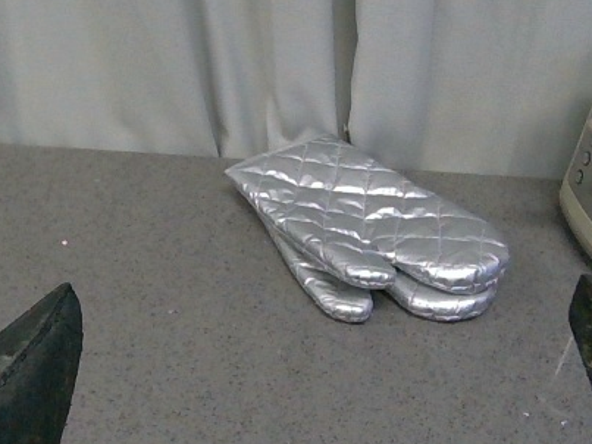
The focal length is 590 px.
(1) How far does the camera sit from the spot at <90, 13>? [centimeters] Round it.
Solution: 61 centimeters
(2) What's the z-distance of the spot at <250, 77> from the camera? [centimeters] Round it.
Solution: 66 centimeters
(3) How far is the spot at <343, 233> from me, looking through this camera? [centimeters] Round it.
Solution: 54 centimeters
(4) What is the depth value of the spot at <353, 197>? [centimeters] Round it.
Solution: 59 centimeters
